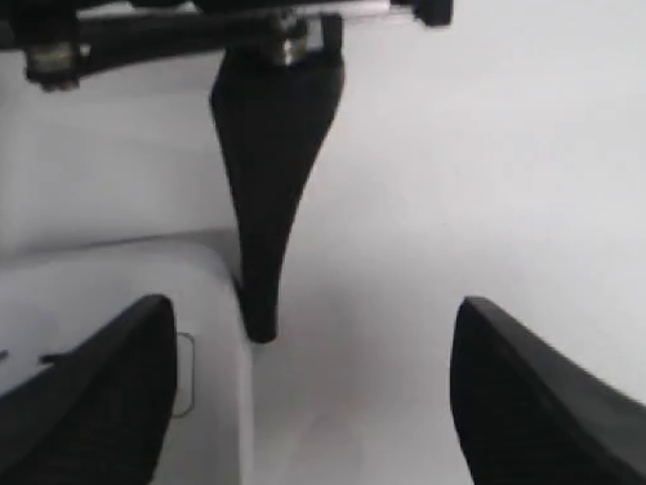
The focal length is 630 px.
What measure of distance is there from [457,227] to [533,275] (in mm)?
24

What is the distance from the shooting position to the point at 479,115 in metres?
0.196

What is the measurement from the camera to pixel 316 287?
177 millimetres

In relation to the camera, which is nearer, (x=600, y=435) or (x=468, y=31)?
(x=600, y=435)

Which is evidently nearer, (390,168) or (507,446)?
(507,446)

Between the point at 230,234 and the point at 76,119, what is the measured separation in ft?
0.212

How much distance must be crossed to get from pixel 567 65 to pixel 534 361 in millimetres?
139

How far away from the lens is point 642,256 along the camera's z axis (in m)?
0.180

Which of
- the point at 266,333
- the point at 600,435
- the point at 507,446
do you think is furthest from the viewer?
the point at 266,333

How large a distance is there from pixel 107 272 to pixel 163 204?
0.042 metres

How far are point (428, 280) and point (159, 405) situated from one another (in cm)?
8.9

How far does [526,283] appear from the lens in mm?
177

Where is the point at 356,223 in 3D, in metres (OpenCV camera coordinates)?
(0.010, -0.005, 0.184)

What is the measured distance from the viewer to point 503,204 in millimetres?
185

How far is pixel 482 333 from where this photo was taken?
10.5 cm

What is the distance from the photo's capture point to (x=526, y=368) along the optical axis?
91mm

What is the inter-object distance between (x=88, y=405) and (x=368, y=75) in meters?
0.149

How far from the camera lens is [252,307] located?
0.496ft

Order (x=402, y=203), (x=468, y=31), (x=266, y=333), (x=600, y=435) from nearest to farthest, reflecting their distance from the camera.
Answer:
(x=600, y=435) < (x=266, y=333) < (x=402, y=203) < (x=468, y=31)

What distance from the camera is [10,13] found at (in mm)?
90

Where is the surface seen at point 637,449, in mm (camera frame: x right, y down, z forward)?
(33, 22, 70)

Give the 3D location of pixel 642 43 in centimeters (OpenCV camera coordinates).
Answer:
(10.2, -6.4, 20.4)
